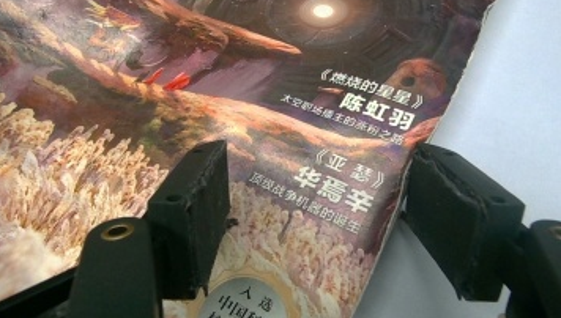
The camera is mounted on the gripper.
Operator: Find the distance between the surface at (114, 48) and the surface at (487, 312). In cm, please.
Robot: roughly 16 cm
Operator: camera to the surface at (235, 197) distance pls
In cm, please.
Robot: roughly 10 cm
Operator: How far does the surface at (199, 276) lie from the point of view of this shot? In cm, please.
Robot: roughly 7 cm
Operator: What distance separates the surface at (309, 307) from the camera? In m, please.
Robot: roughly 0.08 m
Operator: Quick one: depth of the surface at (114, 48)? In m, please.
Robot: roughly 0.14 m
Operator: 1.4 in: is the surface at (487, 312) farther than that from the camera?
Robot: yes
